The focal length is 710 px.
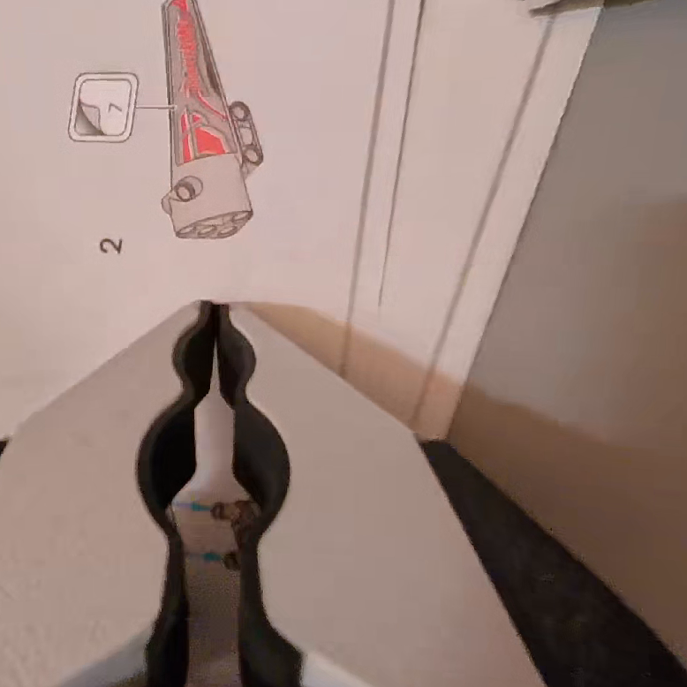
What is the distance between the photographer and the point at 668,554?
140 millimetres

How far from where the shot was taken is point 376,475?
93 millimetres

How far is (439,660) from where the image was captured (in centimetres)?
7.0

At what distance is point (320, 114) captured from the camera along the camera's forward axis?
15.7 cm

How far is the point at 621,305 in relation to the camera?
14.7 centimetres

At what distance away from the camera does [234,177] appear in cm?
15.7

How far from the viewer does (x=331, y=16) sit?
0.522ft

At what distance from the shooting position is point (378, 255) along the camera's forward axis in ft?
0.497

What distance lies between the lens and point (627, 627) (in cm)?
7.7
